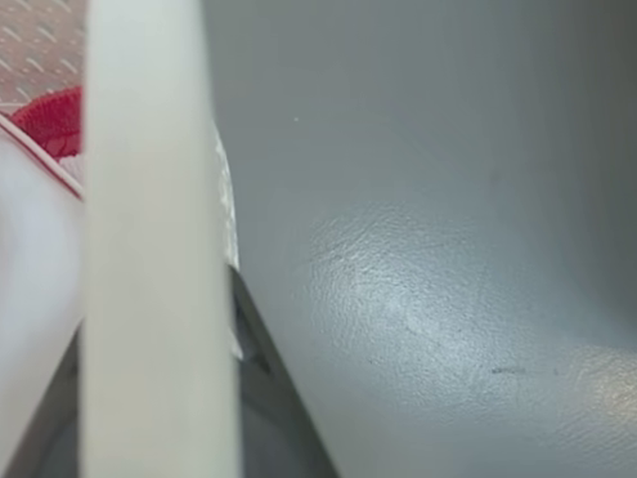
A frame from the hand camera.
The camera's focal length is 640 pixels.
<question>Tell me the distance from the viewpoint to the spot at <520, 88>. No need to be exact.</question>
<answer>Approximately 37 centimetres.</answer>
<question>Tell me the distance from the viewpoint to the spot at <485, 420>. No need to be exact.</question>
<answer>Approximately 35 centimetres.</answer>
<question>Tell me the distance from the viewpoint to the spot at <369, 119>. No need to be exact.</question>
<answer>Approximately 36 centimetres.</answer>
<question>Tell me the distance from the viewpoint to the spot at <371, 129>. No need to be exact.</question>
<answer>Approximately 37 centimetres.</answer>
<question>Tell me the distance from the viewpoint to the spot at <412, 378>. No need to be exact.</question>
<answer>Approximately 36 centimetres.</answer>
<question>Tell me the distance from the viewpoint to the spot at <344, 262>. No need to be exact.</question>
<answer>Approximately 36 centimetres.</answer>
